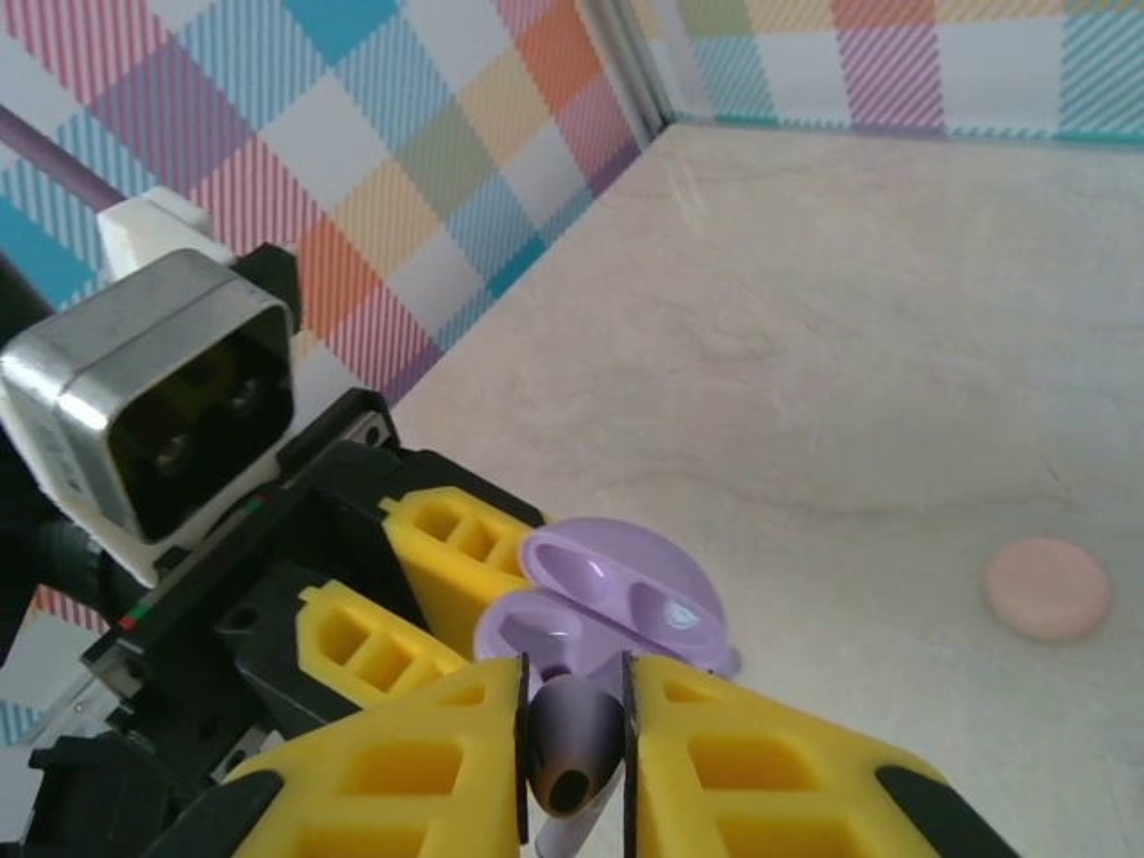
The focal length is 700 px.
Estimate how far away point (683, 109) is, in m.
0.810
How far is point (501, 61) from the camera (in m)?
0.710
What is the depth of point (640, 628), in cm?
14.6
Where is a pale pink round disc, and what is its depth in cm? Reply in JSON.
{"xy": [1050, 590], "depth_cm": 32.3}
